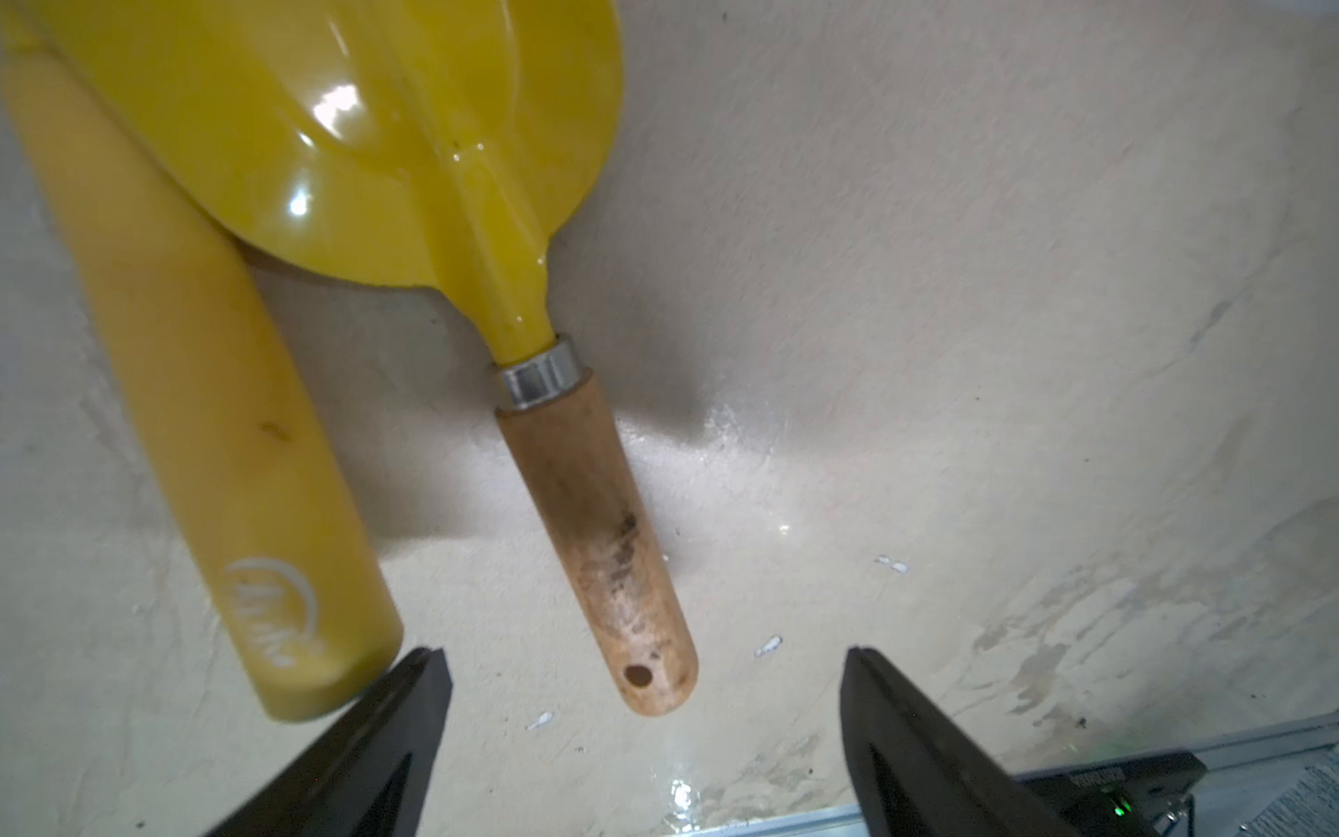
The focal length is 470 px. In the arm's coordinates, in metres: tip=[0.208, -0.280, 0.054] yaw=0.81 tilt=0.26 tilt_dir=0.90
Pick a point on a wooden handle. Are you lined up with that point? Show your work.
Wooden handle: at (594, 536)
Going straight down, the gripper lands at: (638, 635)
Gap right in the image ≈ -0.007 m
Gap up in the image ≈ 0.024 m
Image right, in the arm's axes = (cos(yaw), sin(yaw)) = (cos(0.81), sin(0.81)) = (0.689, 0.724)
Image up, in the arm's axes = (-sin(yaw), cos(yaw)) = (-0.724, 0.689)
Move = gap right × image right + gap up × image up = -0.007 × (0.689, 0.724) + 0.024 × (-0.724, 0.689) = (-0.022, 0.011) m
Target = tip + move = (0.208, -0.280) + (-0.022, 0.011) = (0.186, -0.269) m
Length of the move = √((-0.022)² + 0.011²) = 0.025 m
Lined up (within 0.02 m)? 0.025 ≥ 0.02, so no
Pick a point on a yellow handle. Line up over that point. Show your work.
Yellow handle: at (217, 405)
Going straight down, the gripper lands at: (638, 635)
Gap right in the image ≈ -0.062 m
Gap up in the image ≈ 0.057 m
Image right, in the arm's axes = (cos(yaw), sin(yaw)) = (cos(0.81), sin(0.81)) = (0.689, 0.724)
Image up, in the arm's axes = (-sin(yaw), cos(yaw)) = (-0.724, 0.689)
Move = gap right × image right + gap up × image up = -0.062 × (0.689, 0.724) + 0.057 × (-0.724, 0.689) = (-0.084, -0.006) m
Target = tip + move = (0.208, -0.280) + (-0.084, -0.006) = (0.124, -0.286) m
Length of the move = √((-0.084)² + (-0.006)²) = 0.084 m
Lined up before the move (within 0.02 m)? 0.084 ≥ 0.02, so no
